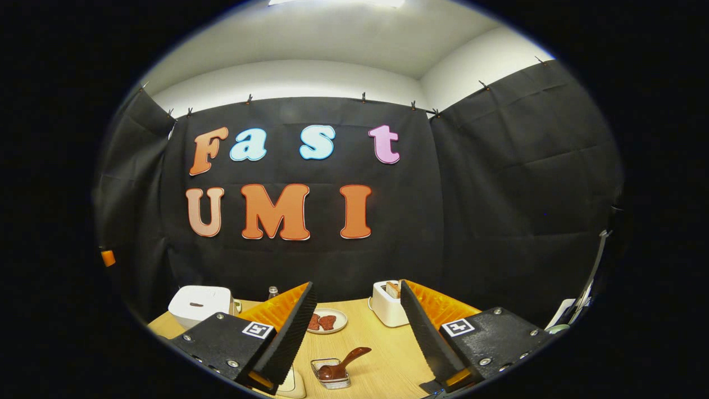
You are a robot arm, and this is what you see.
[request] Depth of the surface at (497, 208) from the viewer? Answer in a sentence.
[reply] The depth is 679 millimeters.
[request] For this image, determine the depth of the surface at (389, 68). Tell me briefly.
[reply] Looks like 1632 millimeters.
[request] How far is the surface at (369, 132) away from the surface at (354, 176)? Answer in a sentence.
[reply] I get 332 millimeters.
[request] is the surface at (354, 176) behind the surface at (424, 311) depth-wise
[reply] yes
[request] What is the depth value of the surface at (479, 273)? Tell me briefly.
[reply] Somewhere near 700 millimeters.
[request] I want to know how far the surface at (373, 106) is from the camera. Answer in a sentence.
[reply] That's 1069 millimeters.
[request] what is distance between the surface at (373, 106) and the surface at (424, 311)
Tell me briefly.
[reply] About 1264 millimeters apart.
